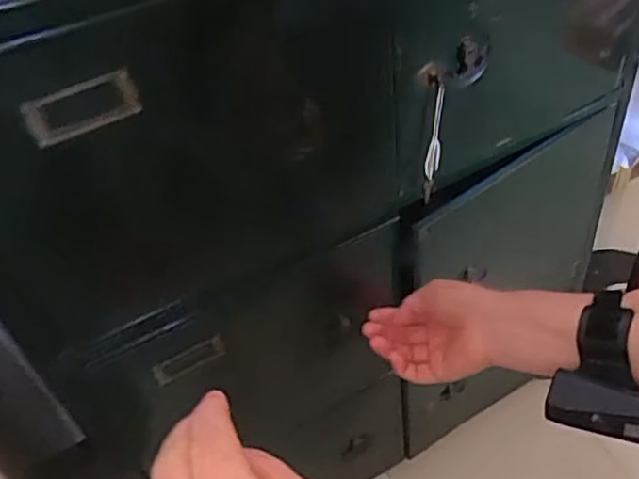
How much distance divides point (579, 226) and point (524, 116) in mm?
284

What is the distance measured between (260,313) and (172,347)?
12.4cm

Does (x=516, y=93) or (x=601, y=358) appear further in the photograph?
(x=516, y=93)

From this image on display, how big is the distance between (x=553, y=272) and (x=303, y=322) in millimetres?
554

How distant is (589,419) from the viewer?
43.6 centimetres

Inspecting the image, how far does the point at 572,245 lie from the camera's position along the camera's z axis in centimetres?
118.2

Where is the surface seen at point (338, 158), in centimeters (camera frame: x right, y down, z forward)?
(2.5, -9.8, 79.9)

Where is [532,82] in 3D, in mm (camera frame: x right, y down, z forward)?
(410, -302, 1226)

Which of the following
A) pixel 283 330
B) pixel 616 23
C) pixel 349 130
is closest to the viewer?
pixel 349 130

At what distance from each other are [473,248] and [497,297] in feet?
2.190

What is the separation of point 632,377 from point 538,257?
789mm

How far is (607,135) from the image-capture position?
100.5 cm

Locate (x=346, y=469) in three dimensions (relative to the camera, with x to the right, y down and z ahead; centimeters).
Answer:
(5.6, 43.5, 130.3)

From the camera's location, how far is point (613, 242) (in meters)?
1.757

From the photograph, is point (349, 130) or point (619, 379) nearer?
point (619, 379)

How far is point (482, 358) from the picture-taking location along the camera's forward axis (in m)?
0.527

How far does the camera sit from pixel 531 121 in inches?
52.73

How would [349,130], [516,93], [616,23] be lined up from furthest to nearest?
[516,93] > [616,23] > [349,130]

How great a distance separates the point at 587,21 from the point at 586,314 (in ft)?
2.802

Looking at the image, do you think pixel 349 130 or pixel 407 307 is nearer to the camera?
pixel 407 307

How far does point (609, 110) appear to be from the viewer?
3.166ft

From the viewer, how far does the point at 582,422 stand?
438 mm

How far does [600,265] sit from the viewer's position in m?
1.720
